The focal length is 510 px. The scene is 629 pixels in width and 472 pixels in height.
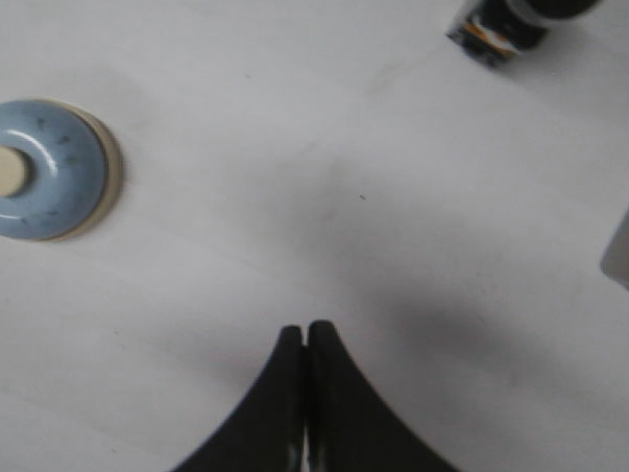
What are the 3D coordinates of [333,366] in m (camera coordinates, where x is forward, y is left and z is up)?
(0.093, -0.003, -0.023)

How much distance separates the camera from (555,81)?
10.06 inches

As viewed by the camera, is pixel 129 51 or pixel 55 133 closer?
pixel 55 133

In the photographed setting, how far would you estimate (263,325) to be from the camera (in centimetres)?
25.2

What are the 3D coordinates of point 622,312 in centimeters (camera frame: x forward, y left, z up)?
(27.1, -15.9, -3.9)

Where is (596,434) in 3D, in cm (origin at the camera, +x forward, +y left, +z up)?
(27.7, -14.8, -10.4)

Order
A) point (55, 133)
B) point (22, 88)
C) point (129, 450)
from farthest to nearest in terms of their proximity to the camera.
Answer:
point (129, 450) > point (22, 88) > point (55, 133)

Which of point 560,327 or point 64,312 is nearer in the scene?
point 64,312

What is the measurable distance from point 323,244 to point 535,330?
11.8cm

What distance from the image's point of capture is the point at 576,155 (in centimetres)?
26.0

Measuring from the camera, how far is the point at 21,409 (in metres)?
0.24

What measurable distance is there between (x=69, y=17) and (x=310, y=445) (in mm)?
218

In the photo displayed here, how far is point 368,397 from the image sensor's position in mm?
84

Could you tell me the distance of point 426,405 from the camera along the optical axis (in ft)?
0.87

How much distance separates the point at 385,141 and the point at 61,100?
0.495 feet

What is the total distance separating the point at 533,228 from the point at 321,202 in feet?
0.35

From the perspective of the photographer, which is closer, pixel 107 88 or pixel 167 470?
pixel 107 88

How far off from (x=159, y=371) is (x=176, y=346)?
0.01 m

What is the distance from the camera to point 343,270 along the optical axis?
0.25m

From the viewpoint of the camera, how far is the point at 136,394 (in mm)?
249

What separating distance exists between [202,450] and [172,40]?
20.9cm

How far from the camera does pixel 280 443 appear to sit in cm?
7.0

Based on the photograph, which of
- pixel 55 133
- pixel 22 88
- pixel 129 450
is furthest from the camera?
pixel 129 450
